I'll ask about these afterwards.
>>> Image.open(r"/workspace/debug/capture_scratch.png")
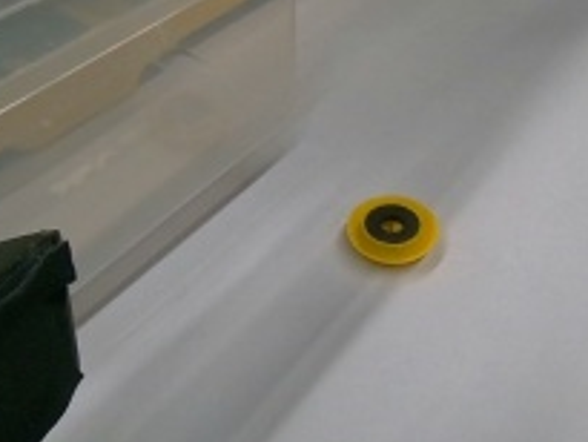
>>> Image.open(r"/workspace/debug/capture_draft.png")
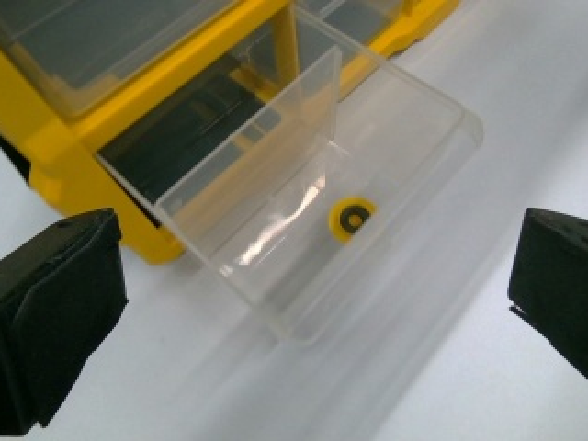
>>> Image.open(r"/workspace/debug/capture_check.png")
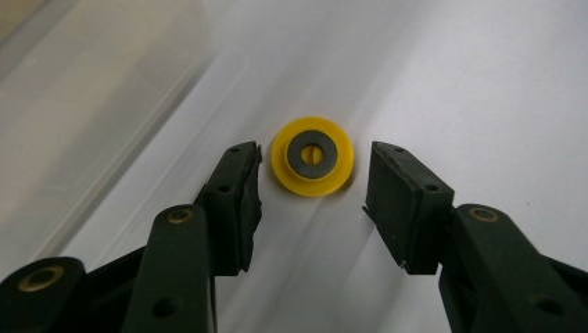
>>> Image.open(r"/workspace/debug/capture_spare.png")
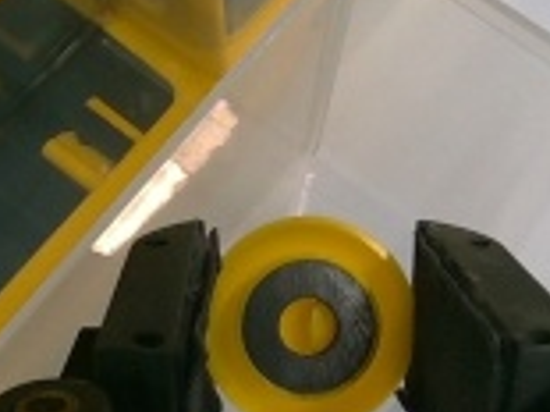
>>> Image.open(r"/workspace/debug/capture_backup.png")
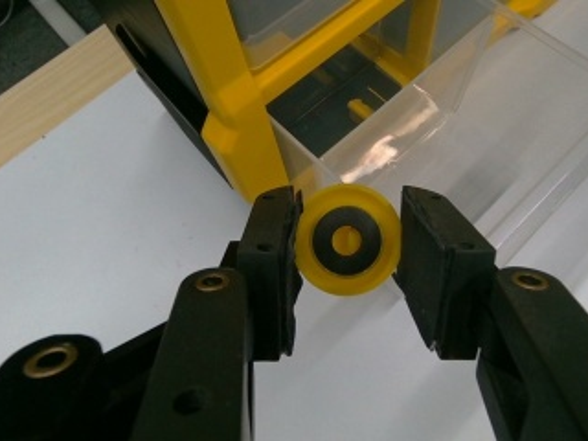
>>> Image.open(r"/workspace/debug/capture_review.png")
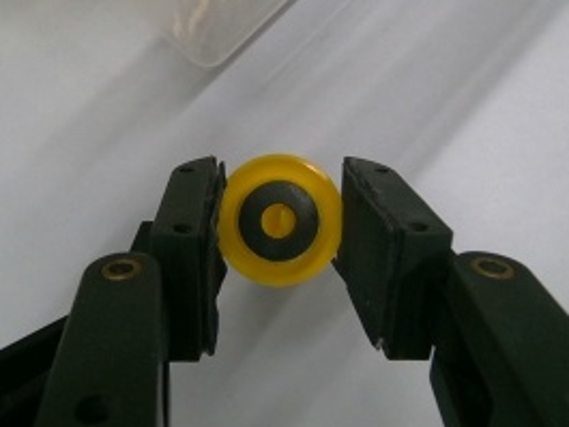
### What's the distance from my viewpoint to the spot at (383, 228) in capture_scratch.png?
20 cm

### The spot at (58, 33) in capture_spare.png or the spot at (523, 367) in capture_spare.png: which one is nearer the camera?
the spot at (523, 367) in capture_spare.png

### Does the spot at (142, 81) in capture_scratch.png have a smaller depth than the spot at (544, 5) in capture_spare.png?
yes

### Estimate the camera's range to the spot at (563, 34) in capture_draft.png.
32 cm

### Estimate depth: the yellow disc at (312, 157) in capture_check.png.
11 cm

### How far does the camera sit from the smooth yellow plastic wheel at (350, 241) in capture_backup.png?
9 cm

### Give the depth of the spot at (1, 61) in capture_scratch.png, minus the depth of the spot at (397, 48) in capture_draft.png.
-19 cm

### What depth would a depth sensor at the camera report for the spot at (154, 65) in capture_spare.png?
21 cm

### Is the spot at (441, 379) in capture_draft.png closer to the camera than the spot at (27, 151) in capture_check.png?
no

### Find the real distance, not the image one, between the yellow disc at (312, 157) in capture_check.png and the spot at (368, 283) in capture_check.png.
5 cm

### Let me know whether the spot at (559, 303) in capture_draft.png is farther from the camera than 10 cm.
no

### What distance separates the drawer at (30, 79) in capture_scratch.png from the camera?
12 cm

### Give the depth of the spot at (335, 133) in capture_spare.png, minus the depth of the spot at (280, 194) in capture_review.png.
10 cm

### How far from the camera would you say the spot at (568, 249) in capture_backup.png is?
23 cm

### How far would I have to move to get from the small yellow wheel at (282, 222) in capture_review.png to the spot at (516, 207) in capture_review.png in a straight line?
8 cm

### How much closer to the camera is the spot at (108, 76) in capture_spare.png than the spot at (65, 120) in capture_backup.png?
12 cm

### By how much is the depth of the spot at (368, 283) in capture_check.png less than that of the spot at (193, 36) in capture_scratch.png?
5 cm

